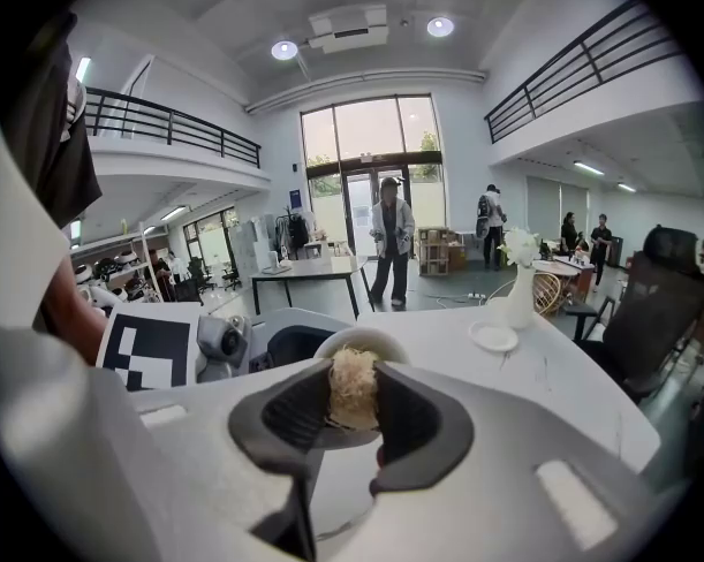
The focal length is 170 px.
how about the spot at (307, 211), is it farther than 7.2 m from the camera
No

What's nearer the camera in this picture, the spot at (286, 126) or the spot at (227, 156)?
spot at (227, 156)

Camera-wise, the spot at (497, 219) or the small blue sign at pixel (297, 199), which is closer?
spot at (497, 219)

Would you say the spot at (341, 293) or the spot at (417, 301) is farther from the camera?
spot at (341, 293)

